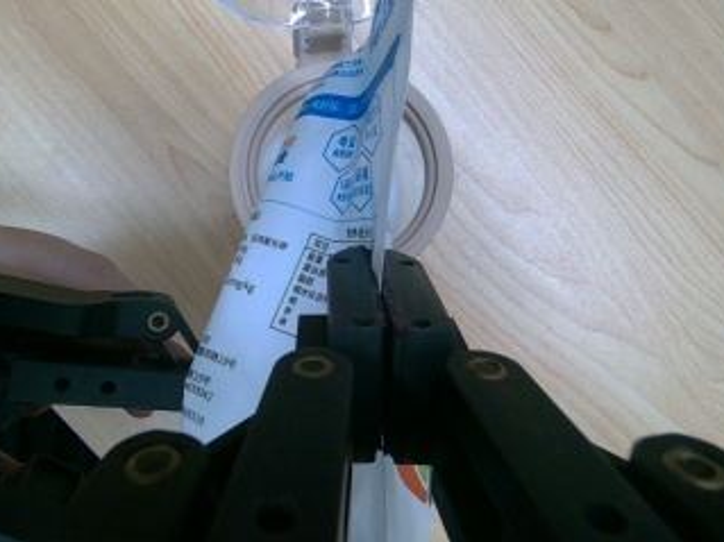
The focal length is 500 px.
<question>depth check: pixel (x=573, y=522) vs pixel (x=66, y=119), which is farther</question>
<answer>Pixel (x=66, y=119)</answer>
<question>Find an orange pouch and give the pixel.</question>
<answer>Not in view</answer>
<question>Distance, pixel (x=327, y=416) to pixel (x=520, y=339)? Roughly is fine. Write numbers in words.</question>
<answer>Twenty-four centimetres</answer>
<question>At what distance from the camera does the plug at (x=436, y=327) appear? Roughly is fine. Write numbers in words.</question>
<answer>Can't see any plug</answer>
